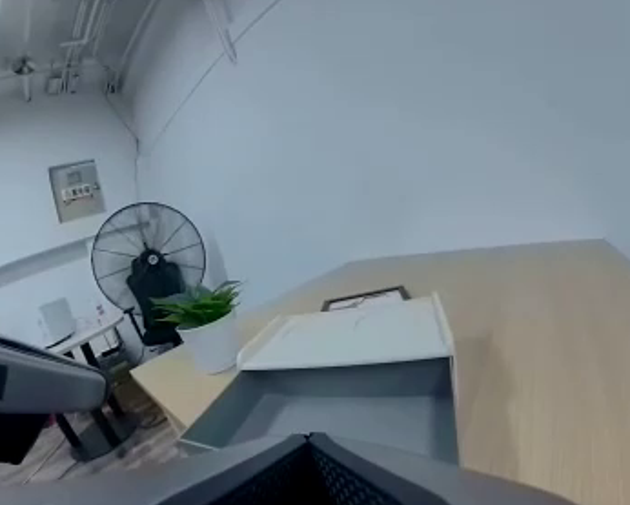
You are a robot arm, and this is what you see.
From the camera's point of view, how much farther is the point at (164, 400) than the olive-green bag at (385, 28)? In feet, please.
No olive-green bag in view, so I can't say.
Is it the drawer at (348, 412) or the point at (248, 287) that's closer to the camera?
the drawer at (348, 412)
